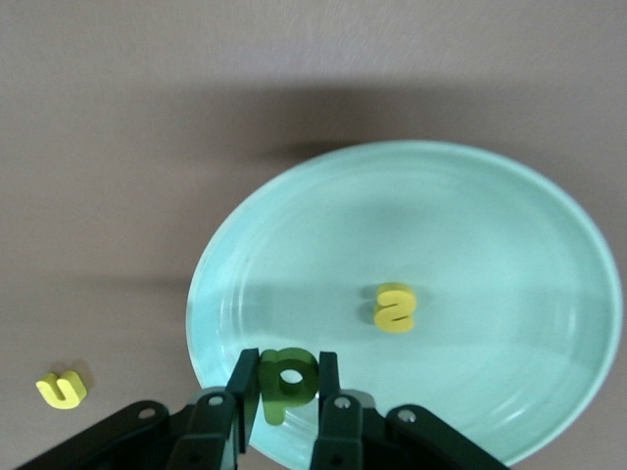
depth of pixel (145, 329)
(in metres) A rough figure will do. Digits only.
0.22

Please tell me the depth of pixel (430, 433) as seen from the camera. (in metres) A rough figure will do. Digits only.
0.10

Between pixel (246, 377) and pixel (296, 199), which is nearer the lens?
pixel (246, 377)

